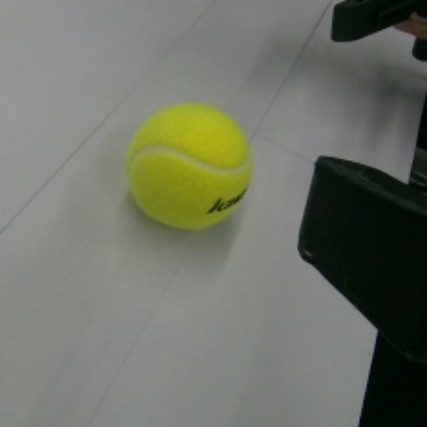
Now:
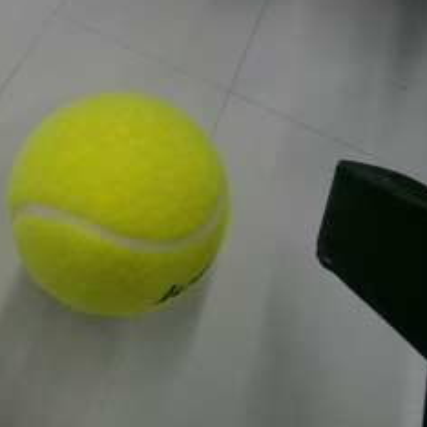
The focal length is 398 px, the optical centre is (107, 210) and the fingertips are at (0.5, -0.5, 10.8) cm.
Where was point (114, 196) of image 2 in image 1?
[195, 140]
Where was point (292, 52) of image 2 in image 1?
[299, 115]
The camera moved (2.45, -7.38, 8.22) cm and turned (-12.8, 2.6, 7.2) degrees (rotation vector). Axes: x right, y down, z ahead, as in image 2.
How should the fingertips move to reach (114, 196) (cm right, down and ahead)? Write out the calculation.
Same point in image 1: (195, 140)
Lens distortion: small
With the camera's turn undone = (195, 140) rotated by (12.8, -2.6, -7.2) degrees = (166, 34)
Disparity in y = 34 − 196 = -162 px
Pixels from centre = 34 − 210 = -176 px
Depth = (focal length × move down − pixels from centre × move ahead) ÷ disparity = (398 × (-7.38) − (-176) × 8.22) ÷ (-162) = (-2937.24 − (-1446.72)) ÷ (-162) = -1490.52 ÷ (-162) = 9.2 cm
Right of the camera = (x − centre x) × depth ÷ focal length = (114 − 107) × 9.2 ÷ 398 = 0.2 cm
Down from the camera = (y − centre y) × depth ÷ focal length = (196 − 210) × 9.2 ÷ 398 = -0.3 cm
From the fingertips = (right, down, depth) − fingertips = (0.2, -0.3, 9.2) − (0.5, -0.5, 10.8) = (-0.3, 0.2, -1.6) cm
Between the fingers? yes
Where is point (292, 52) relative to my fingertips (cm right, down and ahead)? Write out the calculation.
Same point in image 1: (299, 115)
Lens distortion: small
With the camera's turn undone = (299, 115) rotated by (12.8, -2.6, -7.2) degrees = (273, -7)
Disparity in y = -7 − 52 = -59 px
Pixels from centre = -7 − 210 = -217 px
Depth = (focal length × move down − pixels from centre × move ahead) ÷ disparity = (398 × (-7.38) − (-217) × 8.22) ÷ (-59) = (-2937.24 − (-1783.74)) ÷ (-59) = -1153.5 ÷ (-59) = 19.6 cm
Right of the camera ≈ 9.3 cm
Down from the camera ≈ -7.9 cm
From the fingertips = (right, down, depth) − fingertips = (9.3, -7.9, 19.6) − (0.5, -0.5, 10.8) = (8.8, -7.4, 8.8) cm
Between the fingers? no
